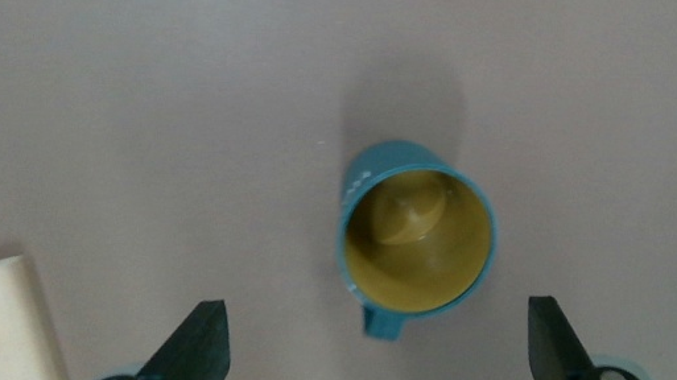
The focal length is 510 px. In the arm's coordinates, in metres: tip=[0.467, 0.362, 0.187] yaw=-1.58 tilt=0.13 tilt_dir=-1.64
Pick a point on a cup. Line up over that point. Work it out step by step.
Cup: pixel (416, 223)
Where the gripper would land: (359, 179)
Error right in the image ~ 0.035 m
Error up in the image ~ -0.027 m
Image right, in the arm's axes = (cos(yaw), sin(yaw)) = (cos(-1.58), sin(-1.58)) = (-0.009, -1.000)
Image up, in the arm's axes = (-sin(yaw), cos(yaw)) = (1.000, -0.009)
Move = error right * image right + error up * image up = 0.035 * (-0.009, -1.000) + (-0.027) * (1.000, -0.009) = (-0.027, -0.035) m
Target = tip + move = (0.467, 0.362) + (-0.027, -0.035) = (0.440, 0.327) m
Length of the move = sqrt((-0.027)**2 + (-0.035)**2) = 0.044 m
Already lined up (within 0.02 m)? 0.044 >= 0.02, so no
